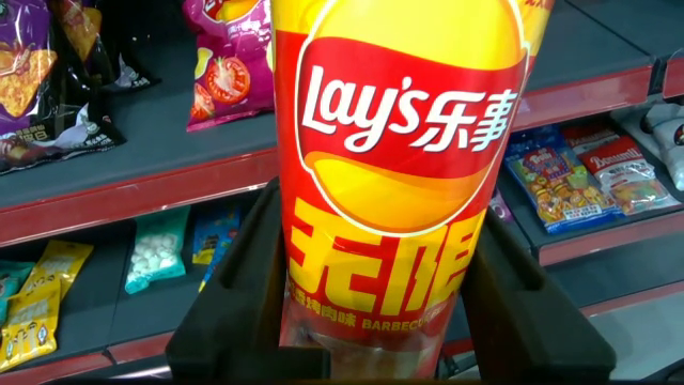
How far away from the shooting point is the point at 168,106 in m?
0.43

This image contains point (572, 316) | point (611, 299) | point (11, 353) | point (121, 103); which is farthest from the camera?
point (611, 299)

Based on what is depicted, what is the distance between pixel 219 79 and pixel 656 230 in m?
0.92

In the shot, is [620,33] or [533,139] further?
[533,139]

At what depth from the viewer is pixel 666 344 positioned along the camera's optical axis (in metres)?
1.08

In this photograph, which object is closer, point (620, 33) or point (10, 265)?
point (620, 33)

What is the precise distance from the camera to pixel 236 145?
360 millimetres

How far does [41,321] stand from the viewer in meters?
0.70

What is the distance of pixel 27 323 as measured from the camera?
70.3 centimetres

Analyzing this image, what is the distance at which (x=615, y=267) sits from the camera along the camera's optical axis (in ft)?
3.54

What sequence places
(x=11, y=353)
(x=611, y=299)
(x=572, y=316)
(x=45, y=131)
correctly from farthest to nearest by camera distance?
(x=611, y=299) → (x=11, y=353) → (x=45, y=131) → (x=572, y=316)

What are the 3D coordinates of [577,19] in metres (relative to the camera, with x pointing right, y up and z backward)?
(0.294, 0.225, -0.437)

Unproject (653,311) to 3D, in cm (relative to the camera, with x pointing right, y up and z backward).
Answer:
(99.9, -37.0, -112.6)

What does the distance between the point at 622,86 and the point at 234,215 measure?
0.72 meters

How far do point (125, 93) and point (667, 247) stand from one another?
151.6cm

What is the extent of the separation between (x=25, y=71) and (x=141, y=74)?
13.1 centimetres

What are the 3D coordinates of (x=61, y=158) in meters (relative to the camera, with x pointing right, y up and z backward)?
(-0.317, 0.043, -0.383)

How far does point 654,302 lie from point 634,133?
65.4 centimetres

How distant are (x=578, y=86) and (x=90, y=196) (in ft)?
1.73

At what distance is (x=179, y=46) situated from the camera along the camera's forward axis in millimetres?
517

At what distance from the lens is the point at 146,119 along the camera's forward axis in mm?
422

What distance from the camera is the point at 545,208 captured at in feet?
2.42

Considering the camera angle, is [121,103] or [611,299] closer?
[121,103]
